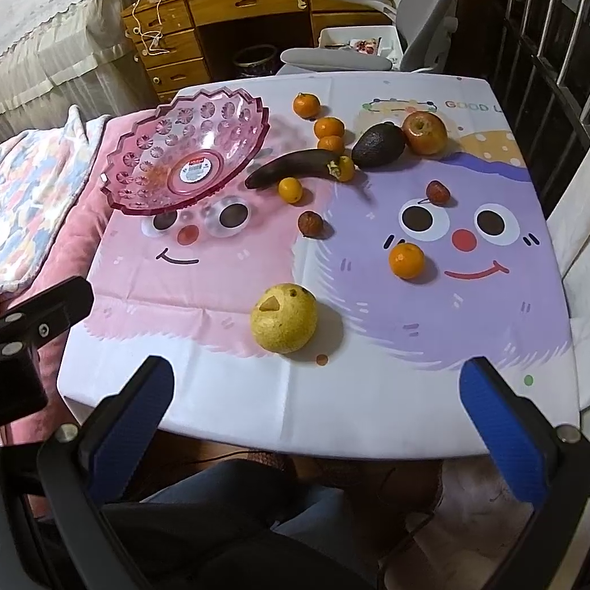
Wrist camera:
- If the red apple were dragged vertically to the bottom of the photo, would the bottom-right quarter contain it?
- yes
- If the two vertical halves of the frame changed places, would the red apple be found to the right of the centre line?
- no
